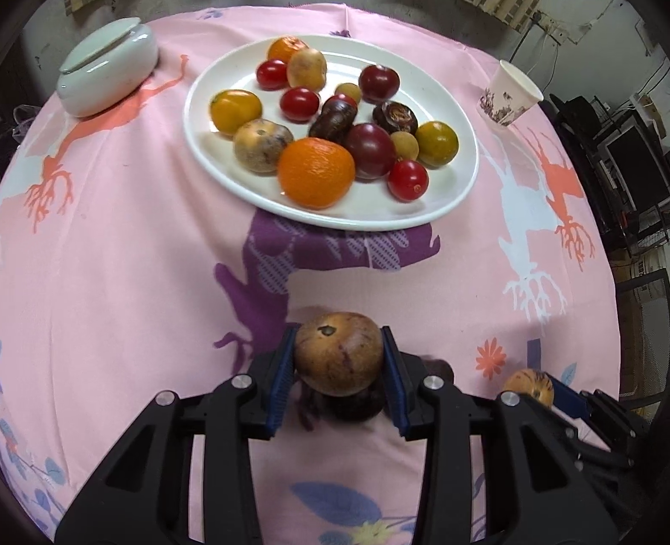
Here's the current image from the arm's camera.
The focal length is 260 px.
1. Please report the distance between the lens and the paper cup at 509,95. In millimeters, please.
209
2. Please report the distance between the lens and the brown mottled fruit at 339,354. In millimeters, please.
98
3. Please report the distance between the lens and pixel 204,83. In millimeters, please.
161
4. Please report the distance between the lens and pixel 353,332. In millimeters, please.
104
